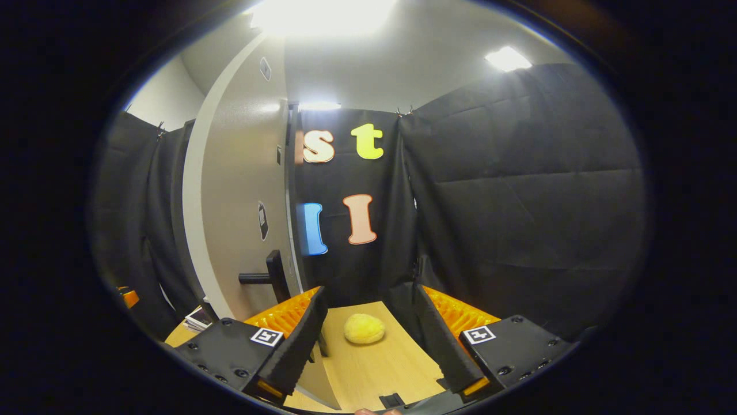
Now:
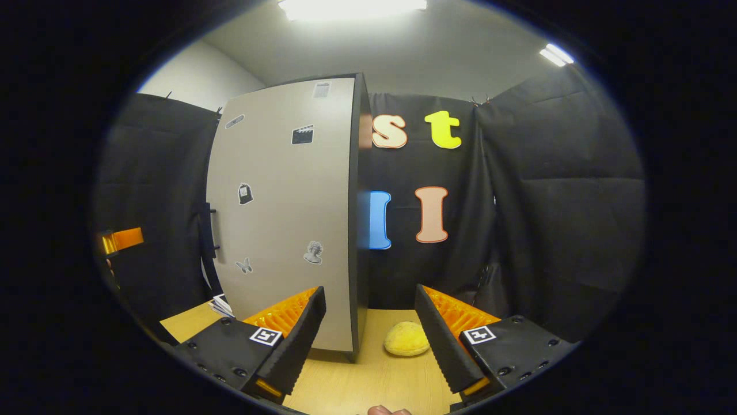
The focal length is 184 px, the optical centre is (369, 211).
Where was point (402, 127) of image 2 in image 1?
[330, 141]
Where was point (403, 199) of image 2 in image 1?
[333, 208]
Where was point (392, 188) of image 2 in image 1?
[322, 199]
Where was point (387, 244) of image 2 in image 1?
[324, 249]
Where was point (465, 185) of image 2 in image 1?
[388, 190]
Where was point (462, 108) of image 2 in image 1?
[386, 119]
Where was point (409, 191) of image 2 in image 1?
[338, 200]
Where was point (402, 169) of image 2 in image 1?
[329, 181]
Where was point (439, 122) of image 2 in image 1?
[364, 135]
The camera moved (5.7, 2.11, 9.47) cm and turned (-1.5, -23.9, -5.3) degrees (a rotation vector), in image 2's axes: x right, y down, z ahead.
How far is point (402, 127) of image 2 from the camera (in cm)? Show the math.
In image 1: (330, 141)
Lens distortion: too large to triangulate
Depth by eye ≈ 89.9 cm
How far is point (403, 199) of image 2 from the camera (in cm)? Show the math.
In image 1: (333, 208)
Lens distortion: small
Without the rotation = (333, 208) rotated by (1.5, 23.9, 5.3) degrees = (411, 203)
Parallax in x = 411 - 403 = 8 px, too small to triangulate
Depth by eye ≈ 89.8 cm
